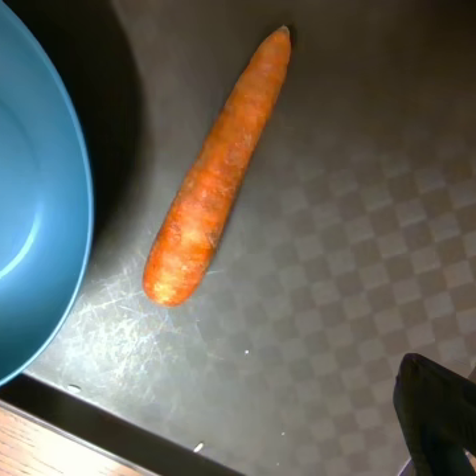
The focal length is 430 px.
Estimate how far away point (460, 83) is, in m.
0.19
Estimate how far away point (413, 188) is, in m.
0.20
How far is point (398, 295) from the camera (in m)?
0.21
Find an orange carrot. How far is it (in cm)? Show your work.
Location: (195, 224)
Edges: (159, 303), (283, 27)
Apparent span = sqrt((283 - 159)**2 + (303 - 27)**2) = 303 px
Actual span ~ 13.5 cm
Distance from the camera = focal length * actual span / apparent span = 430 * 13.5 / 303 = 19.2 cm
